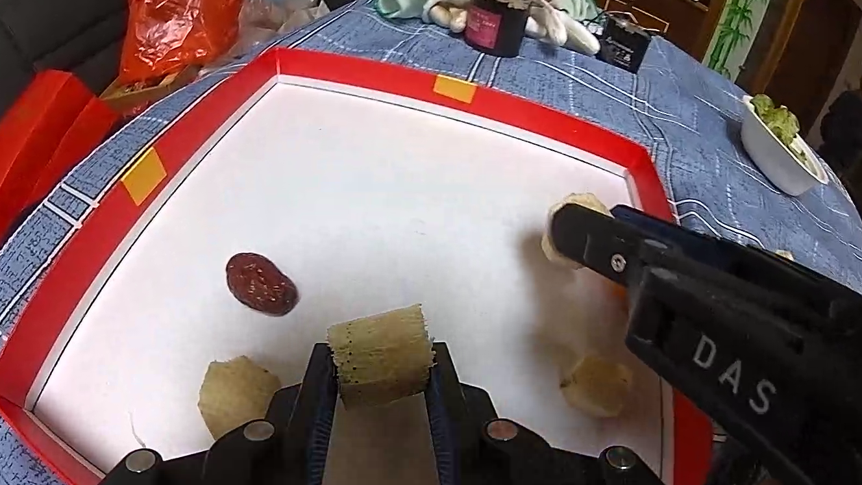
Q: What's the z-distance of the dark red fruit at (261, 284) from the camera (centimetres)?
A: It's roughly 14.0cm from the lens.
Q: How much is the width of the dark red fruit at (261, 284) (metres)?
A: It's about 0.019m across.
